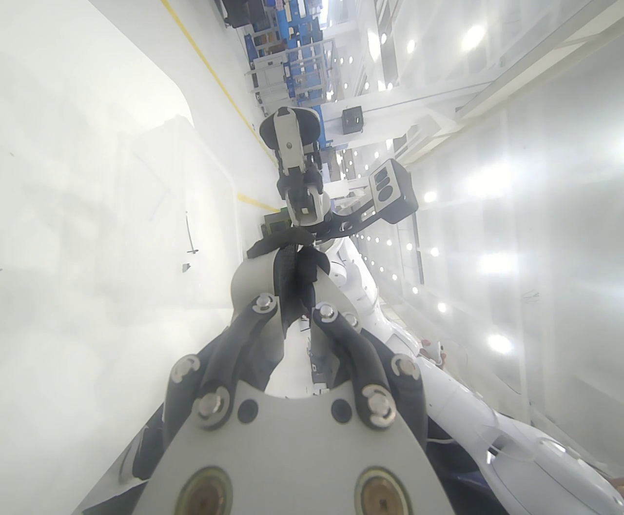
Question: Figure out the depth difference between pixel <530, 76> and the closer thin strap at <189, 234>
Measure in metres.
Answer: Around 3.60 metres

Question: Check whether pixel <526, 356> lies at a greater depth than pixel <117, 469>.
Answer: Yes

Question: If I drew a straight line from pixel <530, 76> to the thin strap at <189, 234>, how long would it be in metres?
Answer: Around 6.68 metres

Question: What's the z-distance of pixel <531, 81> from the camera in metres?
Answer: Around 4.12 metres

